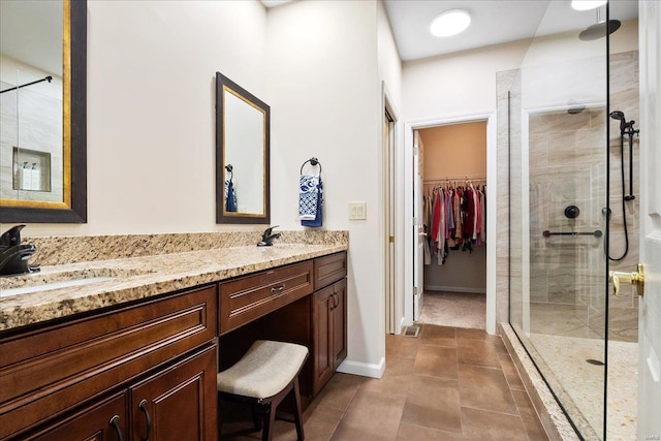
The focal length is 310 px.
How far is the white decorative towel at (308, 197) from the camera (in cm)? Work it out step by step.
Edge pixels: (309, 174), (307, 220)
Actual size ≈ 32.4 cm
Apparent size = sqrt((309 - 307)^2 + (220 - 174)^2) = 46 px
Depth = focal length * actual size / apparent size = 310 * 32.4 / 46 = 218.3 cm
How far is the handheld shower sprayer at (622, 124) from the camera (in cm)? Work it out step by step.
Edge pixels: (611, 111), (624, 131)
Actual size ≈ 18.6 cm
Apparent size = sqrt((624 - 611)^2 + (131 - 111)^2) = 24 px
Depth = focal length * actual size / apparent size = 310 * 18.6 / 24 = 240.2 cm
